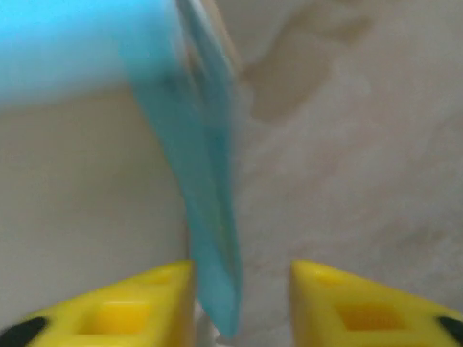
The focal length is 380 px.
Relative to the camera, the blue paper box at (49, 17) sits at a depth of 6.3 cm.
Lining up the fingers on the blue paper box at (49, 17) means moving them 3.3 cm left and 6.3 cm up.
